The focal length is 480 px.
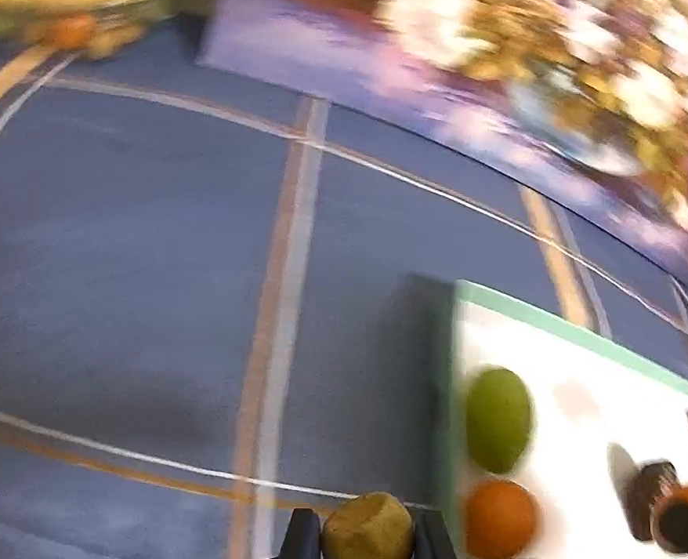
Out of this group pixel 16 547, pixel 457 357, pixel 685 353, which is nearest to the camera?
pixel 16 547

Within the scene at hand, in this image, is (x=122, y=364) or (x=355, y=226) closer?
(x=122, y=364)

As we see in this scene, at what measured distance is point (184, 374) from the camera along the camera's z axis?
0.196 m

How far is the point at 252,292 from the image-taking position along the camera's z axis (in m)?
0.234

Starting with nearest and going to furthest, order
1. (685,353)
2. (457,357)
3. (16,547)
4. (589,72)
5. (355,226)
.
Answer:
(16,547) < (457,357) < (355,226) < (589,72) < (685,353)

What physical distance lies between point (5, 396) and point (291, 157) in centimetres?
21.7

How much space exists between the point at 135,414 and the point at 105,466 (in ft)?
0.083

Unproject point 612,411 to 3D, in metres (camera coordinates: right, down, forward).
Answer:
(0.189, 0.084, 0.290)

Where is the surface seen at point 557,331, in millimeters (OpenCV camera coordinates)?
(133, 28, 279)

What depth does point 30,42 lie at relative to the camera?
29.5 cm

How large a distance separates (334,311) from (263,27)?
23.3cm

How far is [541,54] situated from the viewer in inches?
13.42

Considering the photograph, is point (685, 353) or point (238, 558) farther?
point (685, 353)

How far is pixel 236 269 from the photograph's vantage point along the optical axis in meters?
0.238

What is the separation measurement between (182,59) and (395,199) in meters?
0.203

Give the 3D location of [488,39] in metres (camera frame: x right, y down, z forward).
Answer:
(0.108, -0.196, 0.336)

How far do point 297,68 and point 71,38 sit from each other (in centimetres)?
17.9

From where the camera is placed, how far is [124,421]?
6.83 inches

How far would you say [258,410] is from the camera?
0.200m

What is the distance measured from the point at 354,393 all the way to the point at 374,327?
0.041 m

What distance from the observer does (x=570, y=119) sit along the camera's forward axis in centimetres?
37.6

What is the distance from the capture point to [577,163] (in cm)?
40.4
